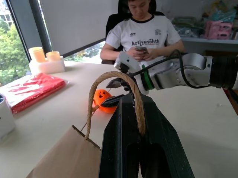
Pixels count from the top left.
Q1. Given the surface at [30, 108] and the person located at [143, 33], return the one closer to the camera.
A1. The closer one is the surface at [30, 108].

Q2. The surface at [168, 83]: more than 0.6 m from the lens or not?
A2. No.

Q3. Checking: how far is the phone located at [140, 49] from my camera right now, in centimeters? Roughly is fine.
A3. It's roughly 92 cm from the lens.

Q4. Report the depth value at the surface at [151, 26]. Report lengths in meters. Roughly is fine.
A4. 1.04 m, roughly.

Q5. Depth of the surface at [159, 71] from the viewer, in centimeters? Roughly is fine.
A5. About 32 cm.

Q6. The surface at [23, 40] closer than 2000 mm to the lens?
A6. Yes.

